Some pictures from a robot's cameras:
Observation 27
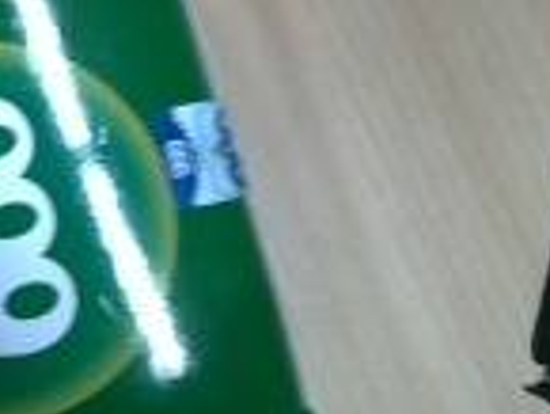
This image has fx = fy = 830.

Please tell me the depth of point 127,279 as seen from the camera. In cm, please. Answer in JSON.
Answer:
{"result_cm": 11.8}
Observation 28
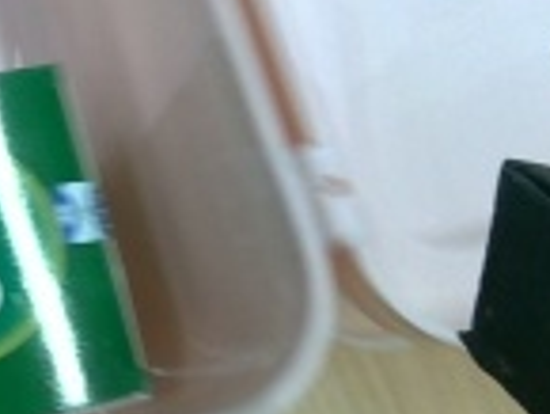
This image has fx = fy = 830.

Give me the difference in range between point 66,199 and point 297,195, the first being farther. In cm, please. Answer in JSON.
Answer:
{"result_cm": 3.9}
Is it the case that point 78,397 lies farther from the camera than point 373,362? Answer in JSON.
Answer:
{"result": false}
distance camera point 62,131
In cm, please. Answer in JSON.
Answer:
{"result_cm": 21.5}
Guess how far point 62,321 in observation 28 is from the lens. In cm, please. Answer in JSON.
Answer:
{"result_cm": 20.1}
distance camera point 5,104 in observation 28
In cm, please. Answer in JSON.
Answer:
{"result_cm": 21.1}
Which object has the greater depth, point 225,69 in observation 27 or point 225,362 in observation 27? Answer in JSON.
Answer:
{"result": "point 225,69 in observation 27"}
